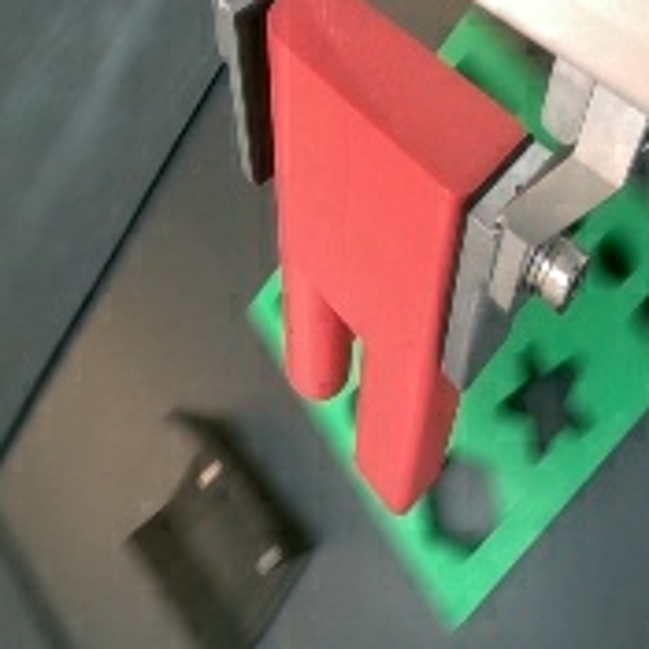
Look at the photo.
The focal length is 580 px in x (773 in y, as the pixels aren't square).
### Give the depth of pixel (398, 580) relative to the camera.
a) 0.433 meters b) 0.944 meters
a

### What distance separates pixel (643, 606) from the camera?
a) 0.079 meters b) 0.172 meters c) 0.376 meters
c

### Is pixel (287, 224) at a shallower depth than pixel (309, 50)?
a) No b) Yes
a

### Depth estimate for pixel (376, 454), please.
a) 0.112 meters b) 0.175 meters
b

### Okay, pixel (324, 331) versus pixel (46, 235): which one's closer to the camera?
a) pixel (46, 235) b) pixel (324, 331)
b

### Using depth, how far is pixel (309, 50) from pixel (643, 606)?
a) 0.378 meters b) 0.568 meters
a

